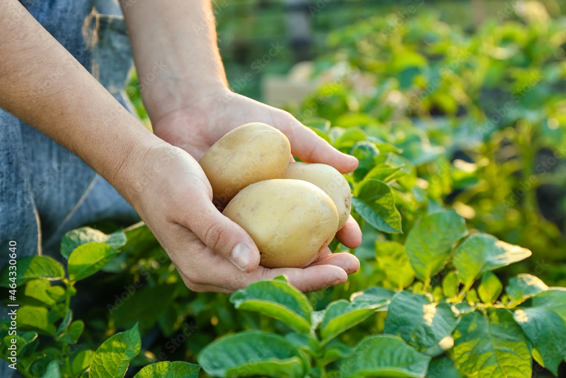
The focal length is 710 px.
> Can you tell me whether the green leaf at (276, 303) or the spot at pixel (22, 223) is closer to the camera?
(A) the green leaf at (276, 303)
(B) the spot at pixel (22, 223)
A
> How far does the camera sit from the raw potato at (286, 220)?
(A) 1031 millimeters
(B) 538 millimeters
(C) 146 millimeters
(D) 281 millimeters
B
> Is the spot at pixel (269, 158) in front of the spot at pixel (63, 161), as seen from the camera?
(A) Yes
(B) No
A
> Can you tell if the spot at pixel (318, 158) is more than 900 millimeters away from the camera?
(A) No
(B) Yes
A
